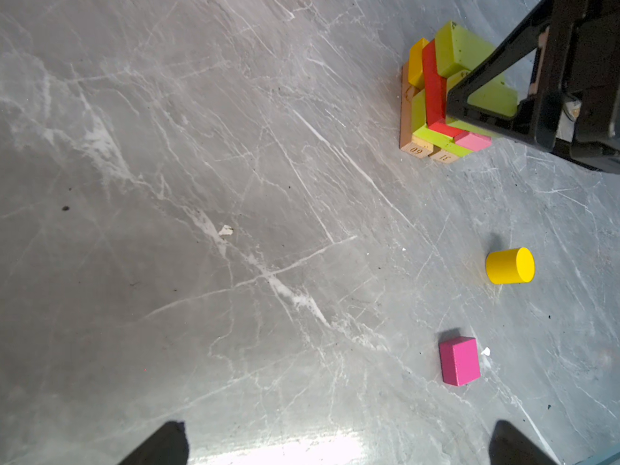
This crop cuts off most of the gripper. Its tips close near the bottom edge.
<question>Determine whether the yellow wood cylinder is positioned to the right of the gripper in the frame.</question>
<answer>Yes</answer>
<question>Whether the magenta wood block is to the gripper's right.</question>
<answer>Yes</answer>
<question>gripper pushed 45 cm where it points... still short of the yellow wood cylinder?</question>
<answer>No</answer>
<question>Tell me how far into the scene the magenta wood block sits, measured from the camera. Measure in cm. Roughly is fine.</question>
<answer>25 cm</answer>
